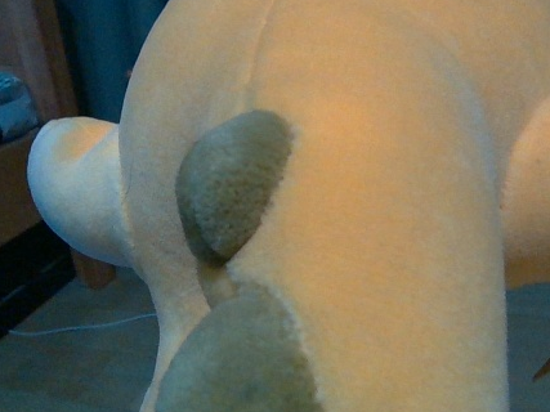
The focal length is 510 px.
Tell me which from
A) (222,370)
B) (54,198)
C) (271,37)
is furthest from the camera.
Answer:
(54,198)

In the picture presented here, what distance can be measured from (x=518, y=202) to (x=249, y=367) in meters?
0.069

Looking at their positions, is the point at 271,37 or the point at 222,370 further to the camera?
the point at 271,37

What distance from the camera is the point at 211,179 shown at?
0.062 m

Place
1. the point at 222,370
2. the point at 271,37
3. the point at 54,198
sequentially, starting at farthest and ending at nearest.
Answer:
the point at 54,198
the point at 271,37
the point at 222,370

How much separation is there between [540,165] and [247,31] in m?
0.061

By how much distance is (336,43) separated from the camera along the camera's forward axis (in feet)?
0.255

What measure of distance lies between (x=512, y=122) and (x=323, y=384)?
0.227 feet

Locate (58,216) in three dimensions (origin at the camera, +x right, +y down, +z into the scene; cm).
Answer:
(-5.8, 0.3, 14.0)

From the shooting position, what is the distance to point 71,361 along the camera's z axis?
1.075 metres

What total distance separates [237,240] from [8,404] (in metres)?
1.094

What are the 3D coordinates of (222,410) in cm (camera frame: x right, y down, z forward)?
(-0.5, 2.1, 5.3)

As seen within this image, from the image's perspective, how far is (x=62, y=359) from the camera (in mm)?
1080

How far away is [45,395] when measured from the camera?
3.252 ft

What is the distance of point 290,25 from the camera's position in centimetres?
8.3

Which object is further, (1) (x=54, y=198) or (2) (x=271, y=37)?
(1) (x=54, y=198)

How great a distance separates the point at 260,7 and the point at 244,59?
0.014 metres

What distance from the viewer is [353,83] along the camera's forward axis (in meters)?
0.072

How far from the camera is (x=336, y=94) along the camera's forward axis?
70mm

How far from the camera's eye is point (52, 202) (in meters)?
0.141

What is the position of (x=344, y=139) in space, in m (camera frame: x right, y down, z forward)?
(0.009, -0.009, 0.066)

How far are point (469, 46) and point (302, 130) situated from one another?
0.048 m
